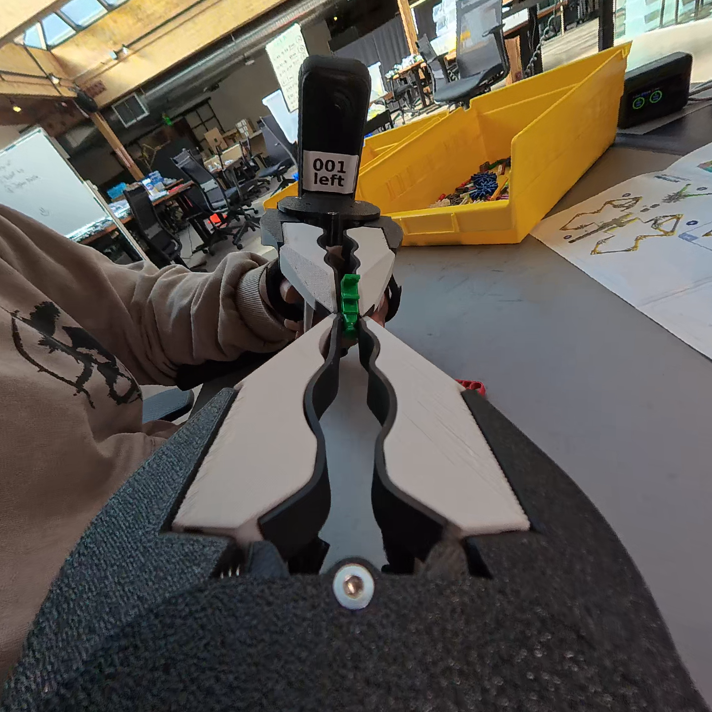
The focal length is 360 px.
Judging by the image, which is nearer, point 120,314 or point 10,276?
point 10,276

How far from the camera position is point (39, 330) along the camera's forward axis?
299 mm

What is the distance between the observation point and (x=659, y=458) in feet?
0.564

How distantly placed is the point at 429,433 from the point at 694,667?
0.133 meters

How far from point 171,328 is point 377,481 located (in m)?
0.377

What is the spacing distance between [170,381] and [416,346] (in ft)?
1.014

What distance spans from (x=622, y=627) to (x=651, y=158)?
524mm

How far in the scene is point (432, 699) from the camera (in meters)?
0.042

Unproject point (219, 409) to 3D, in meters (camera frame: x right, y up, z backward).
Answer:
(-0.034, -0.013, -0.089)

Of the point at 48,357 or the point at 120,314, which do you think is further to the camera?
the point at 120,314

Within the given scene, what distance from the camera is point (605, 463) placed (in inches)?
7.05

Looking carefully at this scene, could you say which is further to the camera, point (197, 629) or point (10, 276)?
point (10, 276)

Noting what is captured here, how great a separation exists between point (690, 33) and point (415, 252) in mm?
5313

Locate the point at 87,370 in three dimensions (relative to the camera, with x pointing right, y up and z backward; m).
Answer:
(-0.238, -0.012, -0.314)

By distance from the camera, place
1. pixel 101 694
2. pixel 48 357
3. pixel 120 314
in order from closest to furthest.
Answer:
pixel 101 694
pixel 48 357
pixel 120 314

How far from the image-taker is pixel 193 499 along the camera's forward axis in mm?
68

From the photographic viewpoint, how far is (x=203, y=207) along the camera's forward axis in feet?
13.677

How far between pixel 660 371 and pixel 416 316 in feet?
0.627

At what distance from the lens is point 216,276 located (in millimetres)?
368

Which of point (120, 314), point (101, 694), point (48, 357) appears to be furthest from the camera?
point (120, 314)

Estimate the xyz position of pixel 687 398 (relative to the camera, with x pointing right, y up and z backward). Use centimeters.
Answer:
(17.3, -2.2, -18.8)

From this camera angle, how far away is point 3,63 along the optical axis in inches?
194.97

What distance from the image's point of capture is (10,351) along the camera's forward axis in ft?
0.865
